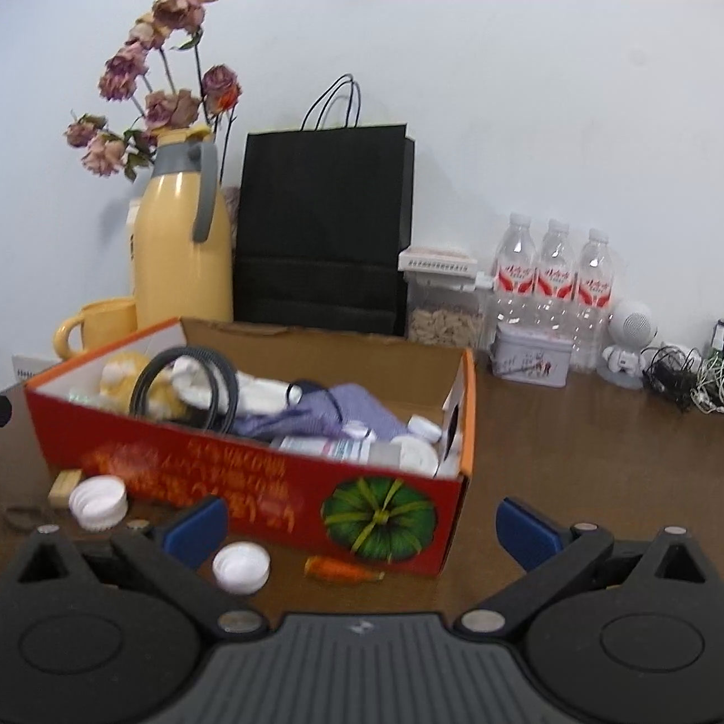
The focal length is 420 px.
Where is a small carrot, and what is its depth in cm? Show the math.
Location: (343, 570)
Edge pixels: (304, 565), (382, 579)
Size in pixels = sqrt((382 - 304)^2 + (579 - 565)^2) = 79 px
Real size: about 4.2 cm
Depth = focal length * real size / size in pixels = 420 * 4.2 / 79 = 22.3 cm
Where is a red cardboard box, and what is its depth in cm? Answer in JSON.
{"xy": [274, 474], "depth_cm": 20.6}
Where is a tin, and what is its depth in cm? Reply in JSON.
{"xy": [530, 357], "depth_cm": 51.1}
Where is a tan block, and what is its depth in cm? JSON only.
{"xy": [65, 483], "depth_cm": 23.7}
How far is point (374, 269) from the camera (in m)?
0.540
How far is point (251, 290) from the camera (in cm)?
59.7
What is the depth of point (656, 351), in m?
0.542
